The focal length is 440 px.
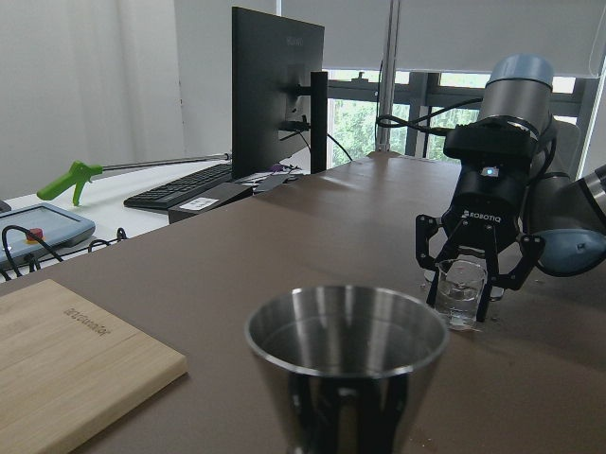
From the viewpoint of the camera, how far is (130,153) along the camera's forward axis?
253.0cm

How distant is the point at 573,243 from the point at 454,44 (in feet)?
6.637

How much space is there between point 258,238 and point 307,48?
649 mm

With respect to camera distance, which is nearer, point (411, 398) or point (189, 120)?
point (411, 398)

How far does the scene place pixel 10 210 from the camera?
1023 millimetres

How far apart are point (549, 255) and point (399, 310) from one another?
33.1 cm

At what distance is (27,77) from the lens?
226.8cm

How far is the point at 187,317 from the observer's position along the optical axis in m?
0.479

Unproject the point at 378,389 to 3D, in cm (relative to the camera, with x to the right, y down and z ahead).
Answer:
(3.2, 6.8, 18.8)

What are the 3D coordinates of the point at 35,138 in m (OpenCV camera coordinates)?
(-1.441, -0.490, 2.360)

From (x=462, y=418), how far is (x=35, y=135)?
2629 millimetres

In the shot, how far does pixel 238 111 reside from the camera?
84.2 cm

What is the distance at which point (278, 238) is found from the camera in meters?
0.689

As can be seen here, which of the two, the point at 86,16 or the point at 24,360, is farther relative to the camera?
the point at 86,16

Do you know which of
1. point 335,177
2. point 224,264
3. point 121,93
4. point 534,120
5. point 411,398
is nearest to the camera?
point 411,398

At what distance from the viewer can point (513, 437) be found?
0.333m

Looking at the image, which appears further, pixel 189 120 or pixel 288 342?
pixel 189 120

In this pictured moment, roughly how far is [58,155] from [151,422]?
2.545 m

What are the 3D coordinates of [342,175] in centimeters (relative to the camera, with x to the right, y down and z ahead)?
(9.3, -13.1, 106.1)

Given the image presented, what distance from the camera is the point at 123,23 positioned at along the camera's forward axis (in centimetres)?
227.8

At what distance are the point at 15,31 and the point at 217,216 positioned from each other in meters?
2.130

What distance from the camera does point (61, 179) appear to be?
1.050 meters

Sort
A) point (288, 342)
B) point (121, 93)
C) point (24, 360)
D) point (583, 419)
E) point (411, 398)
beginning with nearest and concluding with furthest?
point (411, 398)
point (288, 342)
point (583, 419)
point (24, 360)
point (121, 93)
